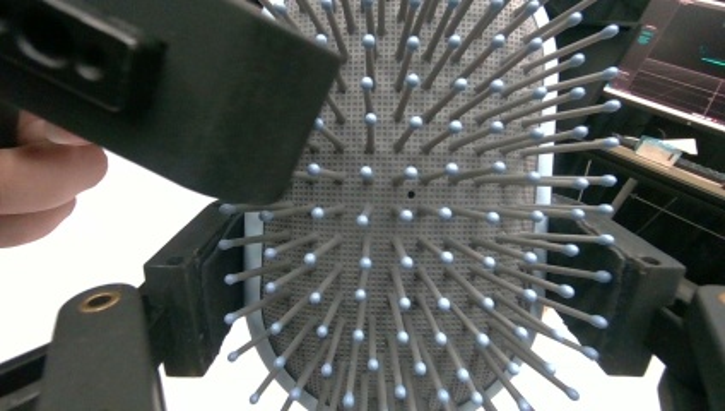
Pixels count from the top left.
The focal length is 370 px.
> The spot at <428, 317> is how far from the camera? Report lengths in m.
The spot at <428, 317> is at a depth of 0.078m.
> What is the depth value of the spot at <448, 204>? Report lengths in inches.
The spot at <448, 204> lies at roughly 3.4in from the camera.
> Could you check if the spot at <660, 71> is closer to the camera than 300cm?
Yes.
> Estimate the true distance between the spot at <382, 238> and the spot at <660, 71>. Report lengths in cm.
The real-world distance between the spot at <382, 238> and the spot at <660, 71> is approximately 171.1cm.
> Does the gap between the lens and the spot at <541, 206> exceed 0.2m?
No.
